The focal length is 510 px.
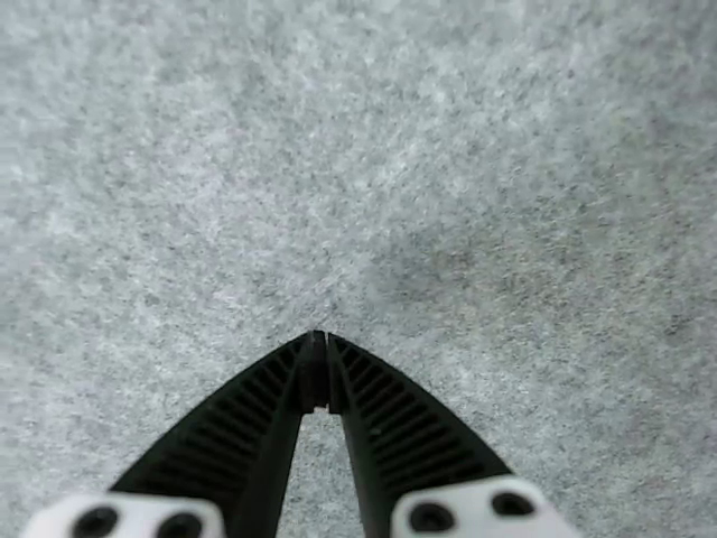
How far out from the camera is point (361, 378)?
0.112 m

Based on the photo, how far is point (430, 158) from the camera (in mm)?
130

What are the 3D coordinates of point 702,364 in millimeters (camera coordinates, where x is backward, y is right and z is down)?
(-162, 113, 32)

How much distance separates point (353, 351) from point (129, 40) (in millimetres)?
88

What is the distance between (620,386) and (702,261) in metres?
0.047

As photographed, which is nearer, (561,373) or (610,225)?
(610,225)

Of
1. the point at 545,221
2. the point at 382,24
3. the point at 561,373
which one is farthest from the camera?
the point at 561,373

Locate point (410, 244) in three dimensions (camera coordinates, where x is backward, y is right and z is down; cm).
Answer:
(-14.1, 1.8, -0.5)

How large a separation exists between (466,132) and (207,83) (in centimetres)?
6.4

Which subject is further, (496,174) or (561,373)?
(561,373)

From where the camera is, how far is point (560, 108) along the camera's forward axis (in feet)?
0.406

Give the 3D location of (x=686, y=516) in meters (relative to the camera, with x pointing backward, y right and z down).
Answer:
(-0.196, 0.132, 0.098)

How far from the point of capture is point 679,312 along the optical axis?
15.2 centimetres

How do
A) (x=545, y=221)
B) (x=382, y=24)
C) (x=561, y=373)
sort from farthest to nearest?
(x=561, y=373) > (x=545, y=221) > (x=382, y=24)

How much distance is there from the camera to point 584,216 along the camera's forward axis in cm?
13.7

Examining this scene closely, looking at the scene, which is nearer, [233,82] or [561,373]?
[233,82]

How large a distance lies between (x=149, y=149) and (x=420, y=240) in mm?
74

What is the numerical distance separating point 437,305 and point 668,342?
7.3 centimetres

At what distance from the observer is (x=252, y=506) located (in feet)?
0.265

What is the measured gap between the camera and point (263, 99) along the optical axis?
4.82 inches

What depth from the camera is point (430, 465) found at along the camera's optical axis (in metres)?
0.085

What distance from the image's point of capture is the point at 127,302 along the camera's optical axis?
0.493 feet
